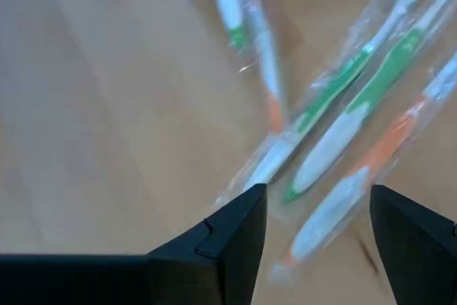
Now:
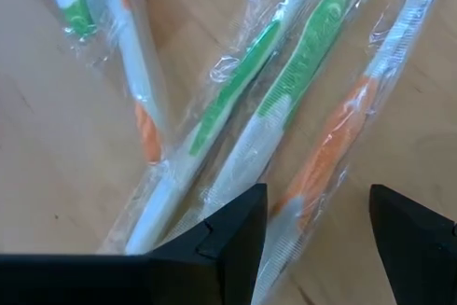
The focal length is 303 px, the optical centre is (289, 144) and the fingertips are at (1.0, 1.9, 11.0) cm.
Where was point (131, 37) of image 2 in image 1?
[267, 49]
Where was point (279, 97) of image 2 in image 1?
[362, 102]
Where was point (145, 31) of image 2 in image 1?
[276, 45]
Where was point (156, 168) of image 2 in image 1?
[272, 137]
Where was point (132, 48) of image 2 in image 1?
[267, 56]
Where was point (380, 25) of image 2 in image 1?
[439, 62]
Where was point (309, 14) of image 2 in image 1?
[389, 50]
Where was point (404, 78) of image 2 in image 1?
[451, 100]
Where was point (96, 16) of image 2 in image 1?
[251, 36]
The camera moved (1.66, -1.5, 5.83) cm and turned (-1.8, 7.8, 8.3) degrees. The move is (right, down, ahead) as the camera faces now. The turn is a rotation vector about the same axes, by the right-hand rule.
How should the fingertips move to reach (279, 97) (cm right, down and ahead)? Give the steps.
In image 1: (362, 102)
Lens distortion: small
Without the rotation = (362, 102) rotated by (1.8, -7.8, -8.3) degrees = (313, 86)
Parallax in x = 313 − 279 = 34 px
Pixels from centre = 313 − 289 = 24 px
Depth = (focal length × move right − pixels from centre × move ahead) ÷ parallax = (303 × 1.66 − 24 × 5.83) ÷ 34 = (502.98 − 139.92) ÷ 34 = 363.06 ÷ 34 = 10.7 cm
Right of the camera = (x − centre x) × depth ÷ focal length = (279 − 289) × 10.7 ÷ 303 = -0.4 cm
Down from the camera = (y − centre y) × depth ÷ focal length = (97 − 144) × 10.7 ÷ 303 = -1.7 cm
Offset = (right, down, depth) − fingertips = (-0.4, -1.7, 10.7) − (1.0, 1.9, 11.0) = (-1.4, -3.6, -0.3) cm
If I closed now, would that point be between the fingertips? no
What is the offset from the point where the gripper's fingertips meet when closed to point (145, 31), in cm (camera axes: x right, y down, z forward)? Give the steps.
In image 1: (276, 45)
Lens distortion: small
Without the rotation = (276, 45) rotated by (1.8, -7.8, -8.3) degrees = (219, 38)
Parallax in x = 219 − 145 = 74 px
Pixels from centre = 219 − 289 = -70 px
Depth = (focal length × move right − pixels from centre × move ahead) ÷ parallax = (303 × 1.66 − (-70) × 5.83) ÷ 74 = (502.98 − (-408.1)) ÷ 74 = 911.08 ÷ 74 = 12.3 cm
Right of the camera = (x − centre x) × depth ÷ focal length = (145 − 289) × 12.3 ÷ 303 = -5.8 cm
Down from the camera = (y − centre y) × depth ÷ focal length = (31 − 144) × 12.3 ÷ 303 = -4.6 cm
Offset = (right, down, depth) − fingertips = (-5.8, -4.6, 12.3) − (1.0, 1.9, 11.0) = (-6.8, -6.5, 1.3) cm
If I closed now, would that point be between the fingertips? no
